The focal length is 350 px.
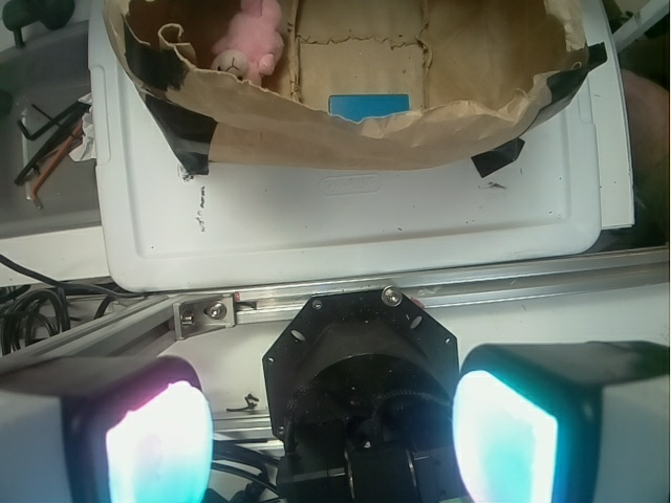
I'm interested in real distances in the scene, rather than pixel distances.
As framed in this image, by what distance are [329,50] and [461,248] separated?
0.637 ft

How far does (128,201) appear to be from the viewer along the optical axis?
0.287 meters

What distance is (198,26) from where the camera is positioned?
0.877 feet

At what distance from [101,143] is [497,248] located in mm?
341

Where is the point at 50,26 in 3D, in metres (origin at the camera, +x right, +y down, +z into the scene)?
(-0.317, -0.272, 0.364)

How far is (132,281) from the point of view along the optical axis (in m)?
0.291

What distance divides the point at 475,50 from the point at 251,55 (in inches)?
7.13

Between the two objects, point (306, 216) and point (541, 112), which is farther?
point (306, 216)

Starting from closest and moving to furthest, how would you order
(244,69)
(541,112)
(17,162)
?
1. (541,112)
2. (244,69)
3. (17,162)

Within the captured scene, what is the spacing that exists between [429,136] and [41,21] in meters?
0.477

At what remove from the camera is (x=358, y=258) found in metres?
0.276

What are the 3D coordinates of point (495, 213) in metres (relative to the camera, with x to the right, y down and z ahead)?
(0.140, -0.034, 0.271)

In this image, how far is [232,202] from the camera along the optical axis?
284 mm

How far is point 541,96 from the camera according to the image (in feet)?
0.495

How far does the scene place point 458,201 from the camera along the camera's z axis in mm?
273

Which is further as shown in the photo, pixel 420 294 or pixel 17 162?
pixel 17 162

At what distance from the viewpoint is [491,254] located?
10.62 inches
